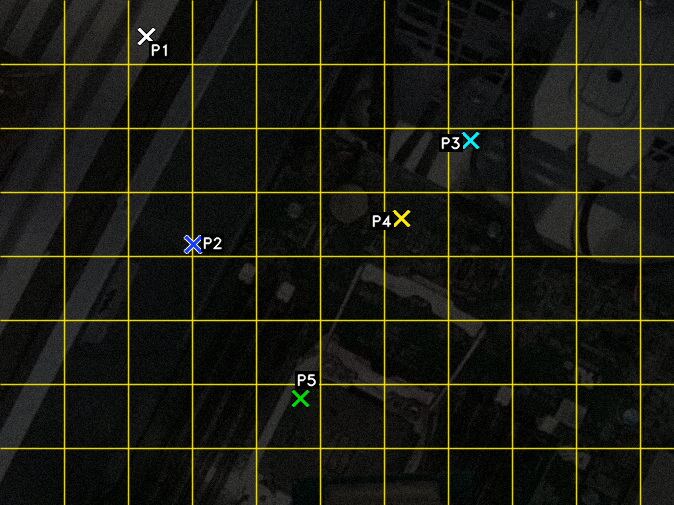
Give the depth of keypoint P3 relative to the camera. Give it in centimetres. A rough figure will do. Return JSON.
{"value_cm": 34}
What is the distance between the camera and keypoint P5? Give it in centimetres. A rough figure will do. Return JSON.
{"value_cm": 31}
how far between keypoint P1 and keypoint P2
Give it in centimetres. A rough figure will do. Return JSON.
{"value_cm": 17}
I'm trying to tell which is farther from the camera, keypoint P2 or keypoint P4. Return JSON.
{"value": "keypoint P4"}
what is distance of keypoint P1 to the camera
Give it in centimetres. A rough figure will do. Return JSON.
{"value_cm": 37}
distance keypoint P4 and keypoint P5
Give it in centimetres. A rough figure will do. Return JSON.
{"value_cm": 10}
